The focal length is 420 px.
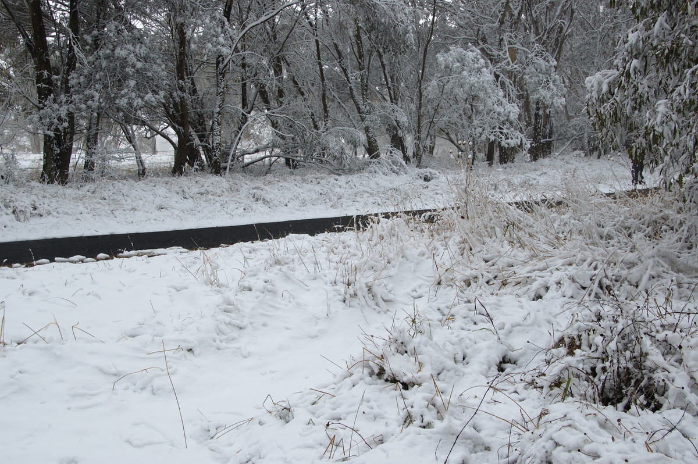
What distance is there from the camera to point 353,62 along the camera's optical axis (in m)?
17.4

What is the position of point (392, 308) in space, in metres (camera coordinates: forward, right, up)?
(4.02, 0.42, -0.74)

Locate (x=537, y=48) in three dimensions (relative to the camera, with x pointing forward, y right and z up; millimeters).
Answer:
(17516, 7925, 7729)

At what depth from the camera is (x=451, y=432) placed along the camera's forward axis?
2.25 metres

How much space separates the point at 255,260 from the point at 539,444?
12.2 feet

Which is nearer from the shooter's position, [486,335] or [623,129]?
[486,335]

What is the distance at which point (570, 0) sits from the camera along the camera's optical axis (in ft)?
60.3

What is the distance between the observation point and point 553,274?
3.98 metres

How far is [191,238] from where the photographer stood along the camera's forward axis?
7070 mm

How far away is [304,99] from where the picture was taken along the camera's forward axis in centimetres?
1554

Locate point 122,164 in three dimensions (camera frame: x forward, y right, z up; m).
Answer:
(12.48, -6.80, 2.02)

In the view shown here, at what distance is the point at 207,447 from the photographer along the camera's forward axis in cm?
232

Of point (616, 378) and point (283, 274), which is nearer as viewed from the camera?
point (616, 378)

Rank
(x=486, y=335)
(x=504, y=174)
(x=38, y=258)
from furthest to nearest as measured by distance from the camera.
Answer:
(x=504, y=174)
(x=38, y=258)
(x=486, y=335)

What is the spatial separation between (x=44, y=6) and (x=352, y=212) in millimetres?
10182

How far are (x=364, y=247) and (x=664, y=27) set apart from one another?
383 centimetres

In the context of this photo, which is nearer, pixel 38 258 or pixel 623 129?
pixel 623 129

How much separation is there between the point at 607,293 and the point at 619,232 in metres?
1.47

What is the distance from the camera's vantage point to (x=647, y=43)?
4.22 m

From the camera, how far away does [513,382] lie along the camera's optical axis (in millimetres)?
2756

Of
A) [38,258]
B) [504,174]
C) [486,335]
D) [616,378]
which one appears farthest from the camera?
[504,174]

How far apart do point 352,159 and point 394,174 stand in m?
1.56

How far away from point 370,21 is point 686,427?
13.6 metres
